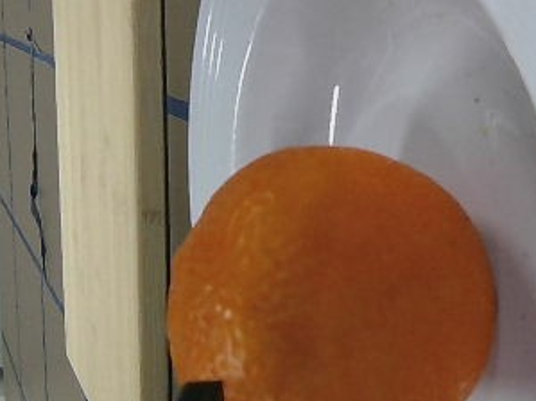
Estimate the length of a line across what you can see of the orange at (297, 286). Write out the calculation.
Physical span ≈ 6.7 cm
Edge pixels: (198, 222), (467, 397)
Span in pixels = √((467 − 198)² + (397 − 222)²) = 321 px
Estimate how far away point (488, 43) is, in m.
0.181
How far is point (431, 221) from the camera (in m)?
0.174
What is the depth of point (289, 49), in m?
0.248
